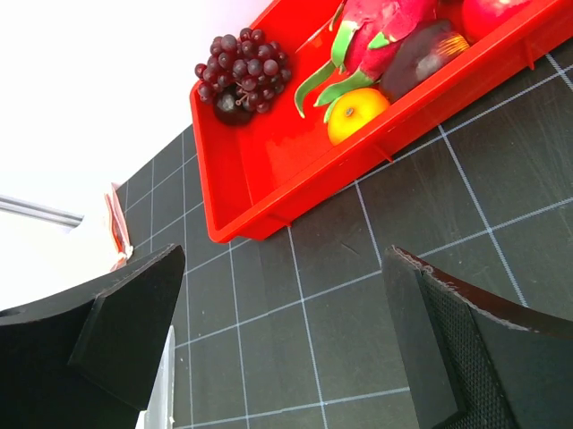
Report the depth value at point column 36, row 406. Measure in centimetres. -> I'd say 6.7 centimetres.
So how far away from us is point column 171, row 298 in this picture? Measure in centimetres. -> Approximately 13.6 centimetres.
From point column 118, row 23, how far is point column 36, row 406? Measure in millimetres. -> I get 592 millimetres.
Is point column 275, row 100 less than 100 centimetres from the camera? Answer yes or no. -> yes
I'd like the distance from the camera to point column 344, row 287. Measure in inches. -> 14.8 inches.
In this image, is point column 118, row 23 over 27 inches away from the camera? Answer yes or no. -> no
